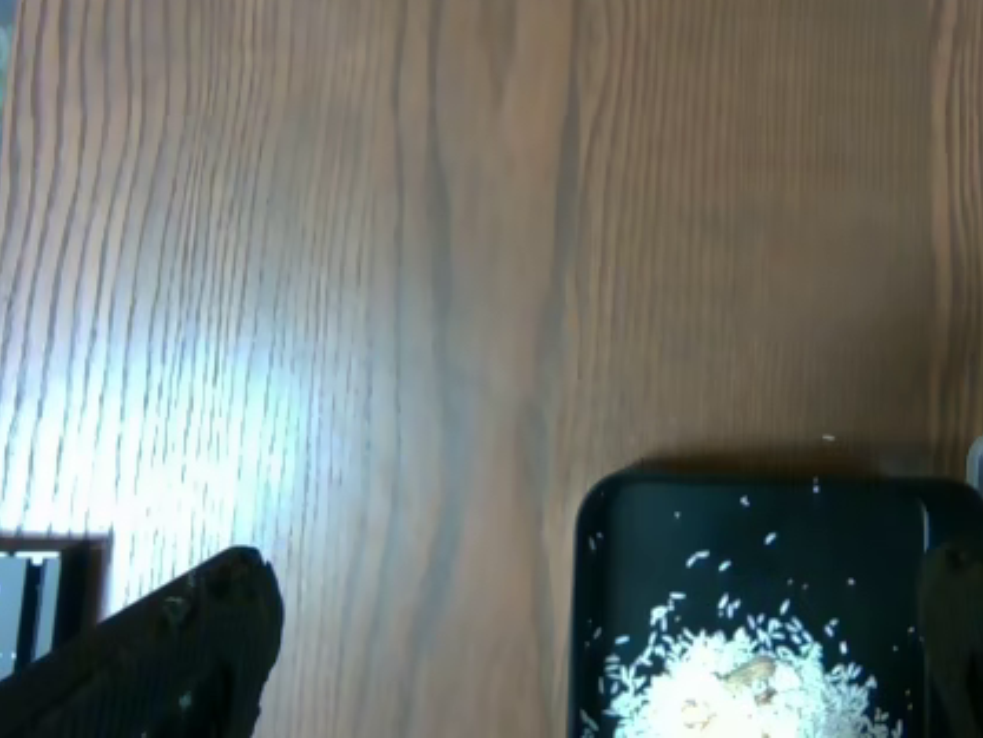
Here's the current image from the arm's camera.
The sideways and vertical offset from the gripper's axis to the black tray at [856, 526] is 5.1in right and 7.2in down.
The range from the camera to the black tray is 14.6in.
